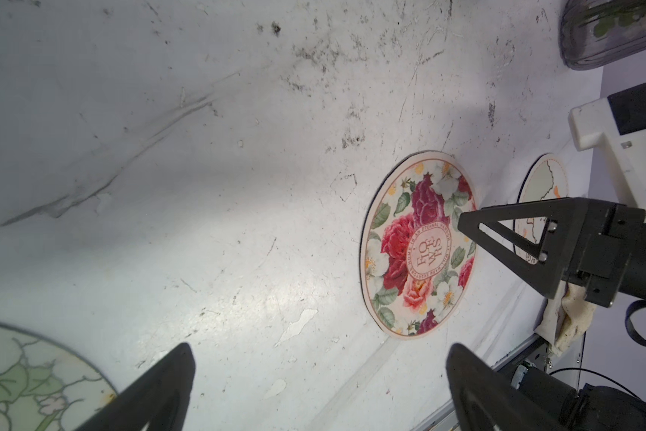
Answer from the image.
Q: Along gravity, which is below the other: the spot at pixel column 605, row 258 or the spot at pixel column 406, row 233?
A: the spot at pixel column 406, row 233
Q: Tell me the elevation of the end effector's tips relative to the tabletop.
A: 9.1 centimetres
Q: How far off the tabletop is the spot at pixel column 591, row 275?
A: 11.3 centimetres
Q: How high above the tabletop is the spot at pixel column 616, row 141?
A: 10.8 centimetres
